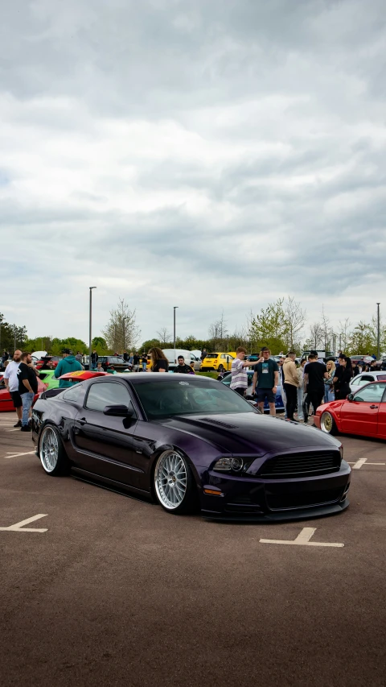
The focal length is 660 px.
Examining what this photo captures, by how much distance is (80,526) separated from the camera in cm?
561

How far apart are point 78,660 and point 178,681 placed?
522 mm

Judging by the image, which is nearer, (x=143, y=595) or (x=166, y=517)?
(x=143, y=595)

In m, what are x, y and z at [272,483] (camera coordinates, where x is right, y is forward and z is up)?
(0.67, 5.53, -1.18)

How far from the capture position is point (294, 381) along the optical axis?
14.8 metres

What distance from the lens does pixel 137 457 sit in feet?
20.9

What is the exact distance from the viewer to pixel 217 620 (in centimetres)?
352

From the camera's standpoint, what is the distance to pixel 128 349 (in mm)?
68875

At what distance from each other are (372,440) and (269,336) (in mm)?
44005

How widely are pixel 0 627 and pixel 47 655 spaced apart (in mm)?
458

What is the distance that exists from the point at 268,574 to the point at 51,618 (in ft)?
4.77

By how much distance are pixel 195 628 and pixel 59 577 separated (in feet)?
3.98

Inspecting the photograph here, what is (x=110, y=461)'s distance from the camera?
683cm

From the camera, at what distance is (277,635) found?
3318 millimetres

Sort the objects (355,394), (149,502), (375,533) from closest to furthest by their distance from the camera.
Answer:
(375,533), (149,502), (355,394)

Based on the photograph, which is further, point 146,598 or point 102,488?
point 102,488

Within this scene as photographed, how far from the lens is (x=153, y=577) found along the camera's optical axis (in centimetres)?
425

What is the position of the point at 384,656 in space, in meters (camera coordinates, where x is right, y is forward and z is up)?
(0.90, 3.07, -1.46)

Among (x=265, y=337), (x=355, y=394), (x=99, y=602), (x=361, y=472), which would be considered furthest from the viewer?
(x=265, y=337)

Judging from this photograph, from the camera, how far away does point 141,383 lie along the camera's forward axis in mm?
7227

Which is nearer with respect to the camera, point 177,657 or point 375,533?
point 177,657

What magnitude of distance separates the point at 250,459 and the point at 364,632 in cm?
235

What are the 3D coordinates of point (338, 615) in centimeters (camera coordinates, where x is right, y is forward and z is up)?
(79, 357, -148)
